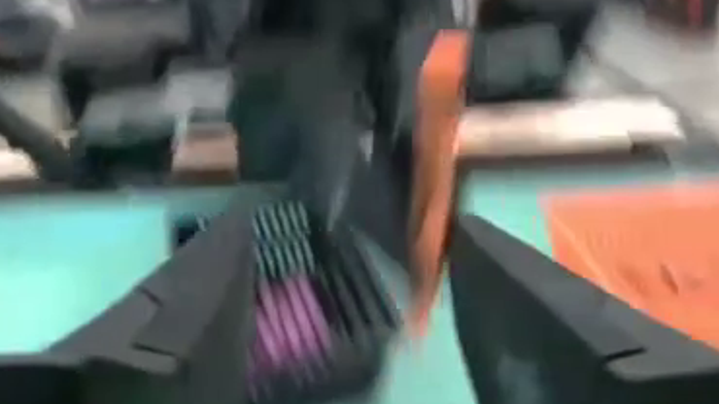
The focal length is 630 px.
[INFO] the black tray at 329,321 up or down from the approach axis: Down.
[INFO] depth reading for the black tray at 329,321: 378 mm.
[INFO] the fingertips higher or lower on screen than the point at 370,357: Higher.
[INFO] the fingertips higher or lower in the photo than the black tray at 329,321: Higher.
